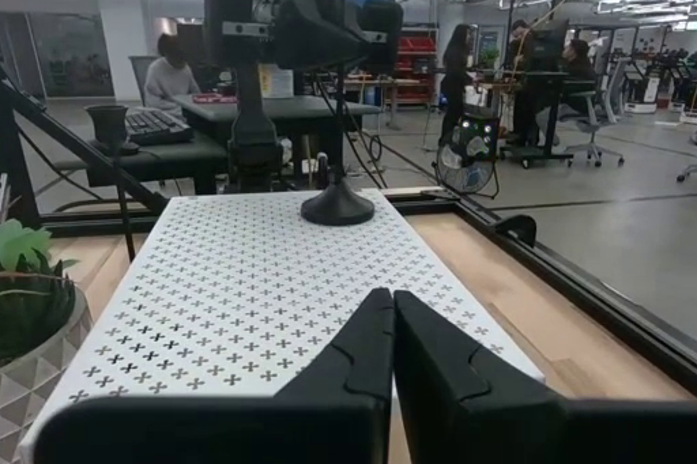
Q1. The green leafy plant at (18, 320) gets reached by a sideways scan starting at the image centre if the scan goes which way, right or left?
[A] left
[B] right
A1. [A] left

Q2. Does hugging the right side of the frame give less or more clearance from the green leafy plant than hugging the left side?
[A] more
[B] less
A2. [A] more

